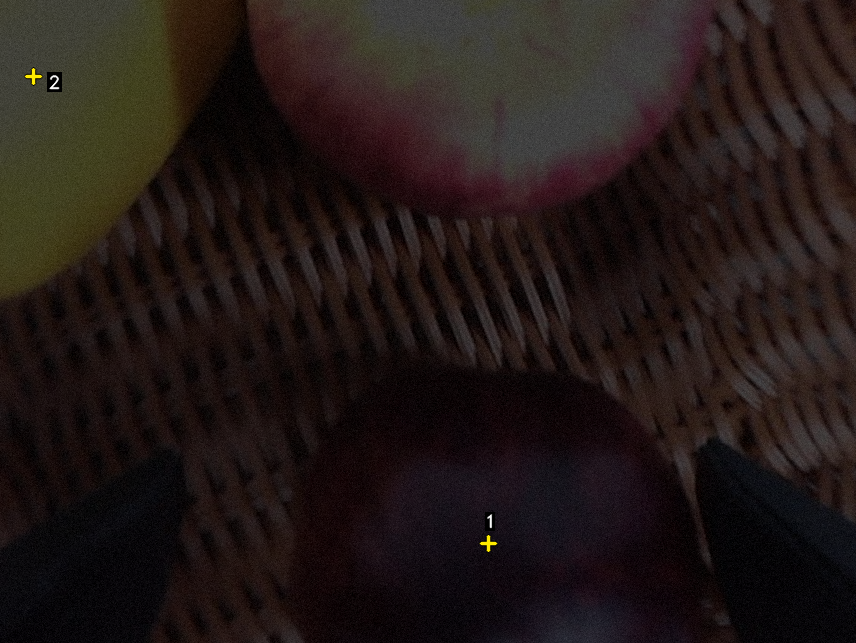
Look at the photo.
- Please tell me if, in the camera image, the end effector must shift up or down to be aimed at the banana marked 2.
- Up
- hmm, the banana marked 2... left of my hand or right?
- Left
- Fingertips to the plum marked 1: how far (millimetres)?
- 18 millimeters
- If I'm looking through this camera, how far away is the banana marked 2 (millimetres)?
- 108 millimeters
